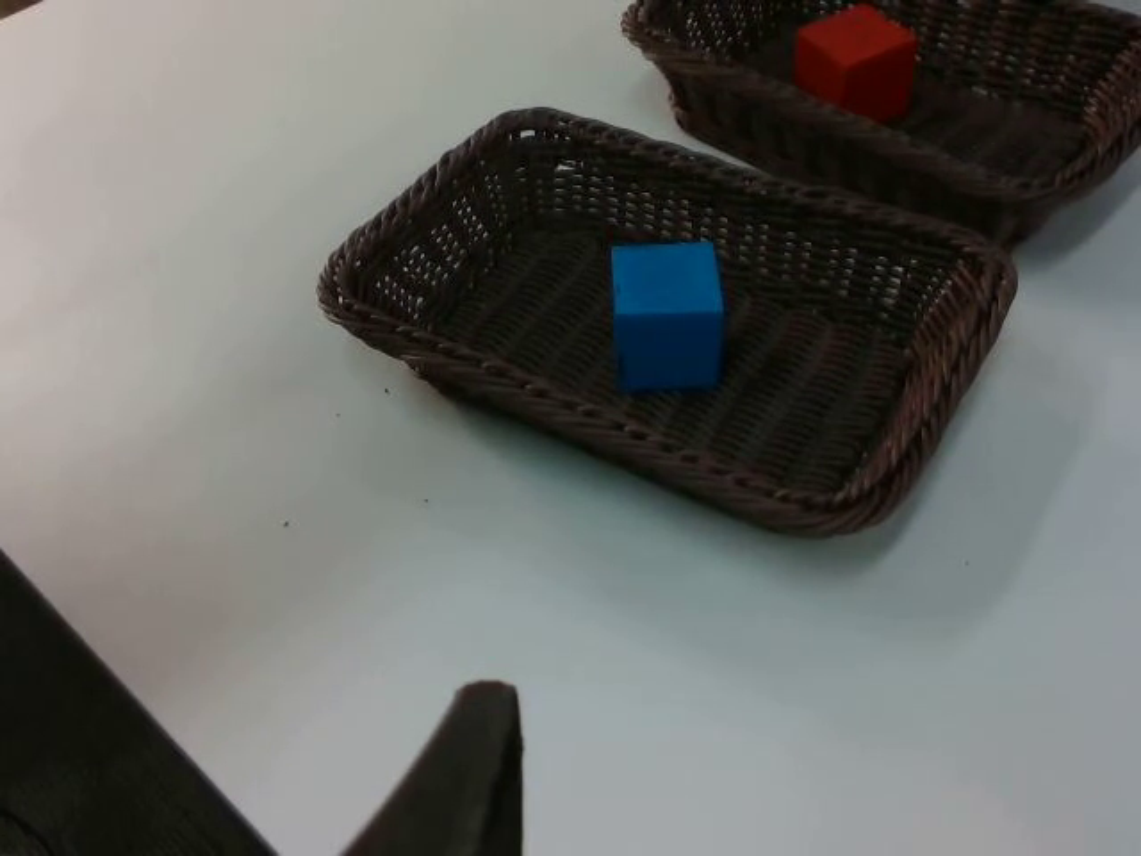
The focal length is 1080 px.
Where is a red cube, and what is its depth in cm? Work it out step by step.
Pixel: (853, 54)
Opposite edges: (796, 51), (913, 69)
Apparent size = √((913 − 796)² + (69 − 51)²) = 118 px
True size ≈ 6.7 cm
Distance = focal length × true size ÷ apparent size = 1080 × 6.7 ÷ 118 = 61.3 cm
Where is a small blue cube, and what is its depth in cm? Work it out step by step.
Pixel: (667, 284)
Opposite edges: (665, 245), (672, 389)
Apparent size = √((672 − 665)² + (389 − 245)²) = 144 px
True size ≈ 6.9 cm
Distance = focal length × true size ÷ apparent size = 1080 × 6.9 ÷ 144 = 51.8 cm
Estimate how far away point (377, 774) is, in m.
0.418
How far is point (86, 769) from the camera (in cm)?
42.5
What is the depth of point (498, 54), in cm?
77.4
